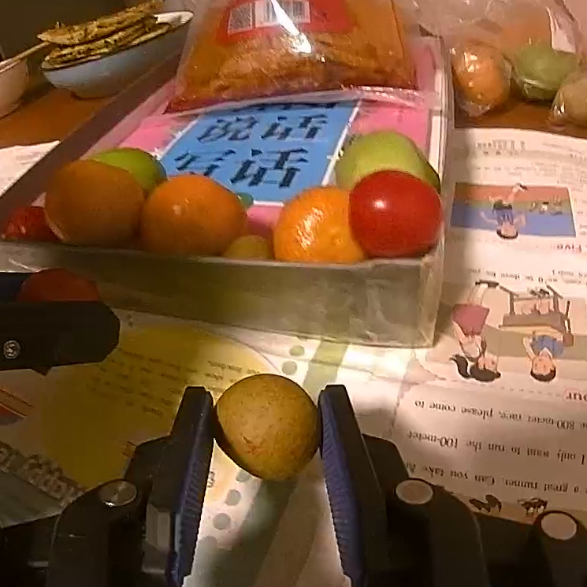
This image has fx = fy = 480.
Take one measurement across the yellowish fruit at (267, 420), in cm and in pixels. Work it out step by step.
True size ≈ 2.6 cm
Edges: (267, 373), (267, 481)
Size in the image = 481 − 373 = 108 px
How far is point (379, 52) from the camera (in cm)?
29.1
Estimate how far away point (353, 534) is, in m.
0.072
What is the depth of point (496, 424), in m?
0.135
